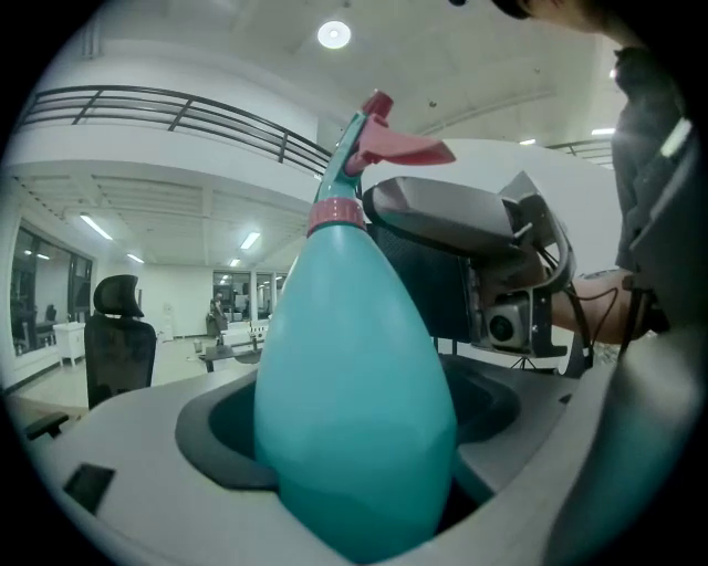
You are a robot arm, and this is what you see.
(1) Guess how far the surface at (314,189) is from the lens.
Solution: 1.98 meters
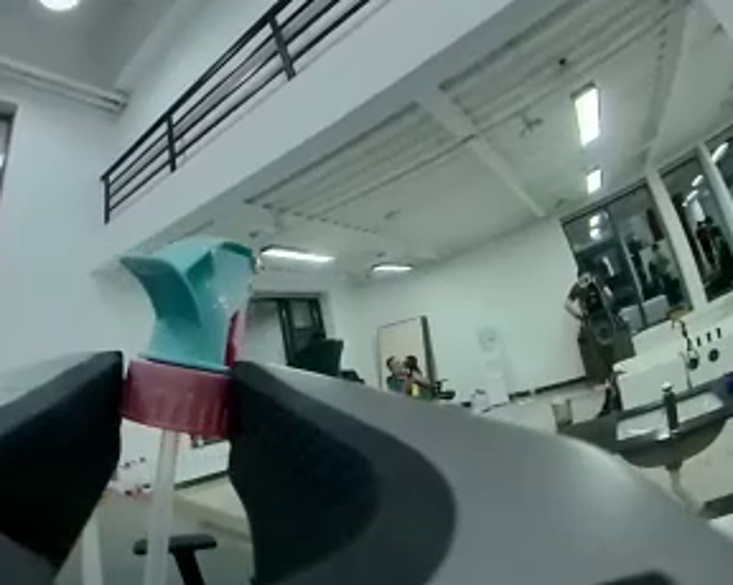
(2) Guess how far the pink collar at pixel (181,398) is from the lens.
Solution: 0.10 meters
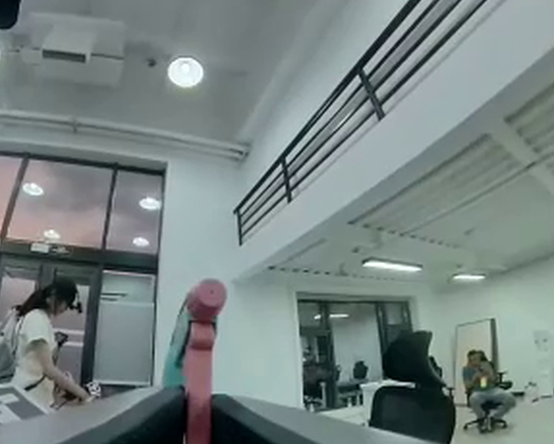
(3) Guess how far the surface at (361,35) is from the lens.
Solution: 2.76 meters
